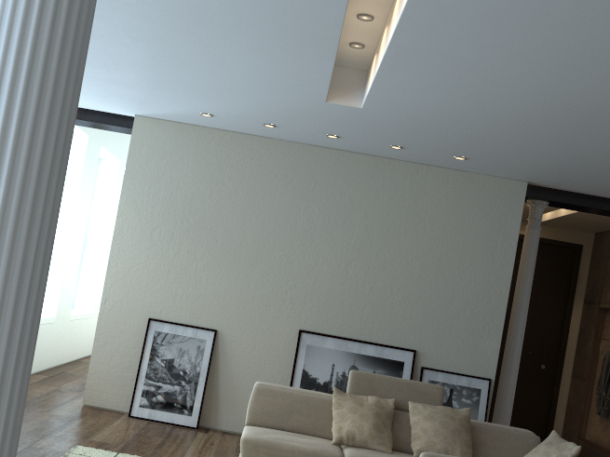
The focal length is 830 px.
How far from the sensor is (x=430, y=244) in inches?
329

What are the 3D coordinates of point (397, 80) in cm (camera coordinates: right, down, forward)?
(61, -98, 558)

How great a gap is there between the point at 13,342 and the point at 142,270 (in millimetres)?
7125

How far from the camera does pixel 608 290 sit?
10.5m

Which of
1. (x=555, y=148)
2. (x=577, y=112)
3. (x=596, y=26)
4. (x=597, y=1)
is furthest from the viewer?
(x=555, y=148)

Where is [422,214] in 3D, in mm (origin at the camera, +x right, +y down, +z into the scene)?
(1175, -138, 8386)

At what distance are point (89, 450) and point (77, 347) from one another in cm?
569

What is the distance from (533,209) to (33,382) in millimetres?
5766

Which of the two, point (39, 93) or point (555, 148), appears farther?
point (555, 148)

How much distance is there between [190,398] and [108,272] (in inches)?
60.0

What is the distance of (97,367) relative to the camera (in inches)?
322

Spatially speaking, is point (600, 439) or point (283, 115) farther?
point (600, 439)

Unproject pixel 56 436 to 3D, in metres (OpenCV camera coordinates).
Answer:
(-2.02, 1.69, 6.57)

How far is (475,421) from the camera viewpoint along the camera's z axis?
6.89 meters

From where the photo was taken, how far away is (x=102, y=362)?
8.18 metres

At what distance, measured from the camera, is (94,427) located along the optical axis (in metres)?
7.18

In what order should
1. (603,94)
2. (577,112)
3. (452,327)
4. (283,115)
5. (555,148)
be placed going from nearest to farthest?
(603,94)
(577,112)
(555,148)
(283,115)
(452,327)

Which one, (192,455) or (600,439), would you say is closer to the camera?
(192,455)

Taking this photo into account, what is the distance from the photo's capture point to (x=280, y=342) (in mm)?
8245

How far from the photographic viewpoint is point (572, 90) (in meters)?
5.18

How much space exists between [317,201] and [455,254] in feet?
4.88

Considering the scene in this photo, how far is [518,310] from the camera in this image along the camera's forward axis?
876 centimetres

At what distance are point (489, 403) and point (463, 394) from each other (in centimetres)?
29
